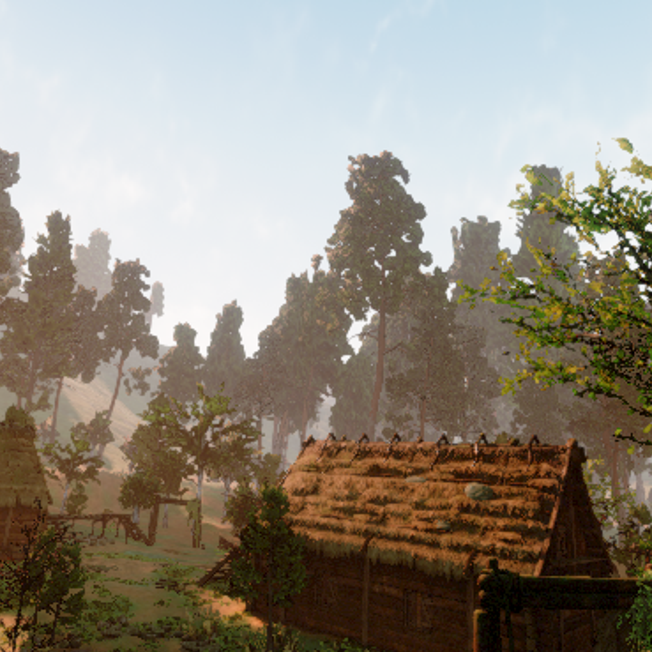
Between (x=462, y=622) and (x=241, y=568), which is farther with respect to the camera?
(x=241, y=568)

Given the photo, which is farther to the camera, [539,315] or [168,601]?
[168,601]

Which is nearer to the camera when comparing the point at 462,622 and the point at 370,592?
the point at 462,622

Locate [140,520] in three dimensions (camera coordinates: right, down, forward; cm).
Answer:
(-2083, 2174, 5998)

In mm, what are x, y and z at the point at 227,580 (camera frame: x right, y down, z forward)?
(-5422, 13658, 29485)

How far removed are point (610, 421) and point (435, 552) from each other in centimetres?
6421

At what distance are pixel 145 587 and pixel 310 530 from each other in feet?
32.9

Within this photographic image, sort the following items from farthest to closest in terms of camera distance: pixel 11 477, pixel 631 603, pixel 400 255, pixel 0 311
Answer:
pixel 400 255, pixel 0 311, pixel 11 477, pixel 631 603

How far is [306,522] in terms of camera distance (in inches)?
959

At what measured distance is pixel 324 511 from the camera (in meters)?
24.8

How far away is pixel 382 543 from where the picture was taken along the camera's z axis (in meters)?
22.0

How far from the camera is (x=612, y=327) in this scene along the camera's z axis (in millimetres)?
16876

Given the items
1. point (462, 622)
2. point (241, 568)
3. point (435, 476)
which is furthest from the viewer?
point (435, 476)

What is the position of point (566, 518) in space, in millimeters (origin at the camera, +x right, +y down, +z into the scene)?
(8936, 7434, 23324)

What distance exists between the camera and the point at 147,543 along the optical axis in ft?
134

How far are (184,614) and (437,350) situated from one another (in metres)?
60.1

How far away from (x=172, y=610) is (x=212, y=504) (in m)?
46.7

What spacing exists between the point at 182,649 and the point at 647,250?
20821 millimetres

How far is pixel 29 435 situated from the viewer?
35.4 m

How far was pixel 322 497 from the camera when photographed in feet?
83.5

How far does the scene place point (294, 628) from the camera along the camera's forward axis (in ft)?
75.4

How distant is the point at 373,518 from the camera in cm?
2301

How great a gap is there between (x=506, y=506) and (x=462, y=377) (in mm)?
60334
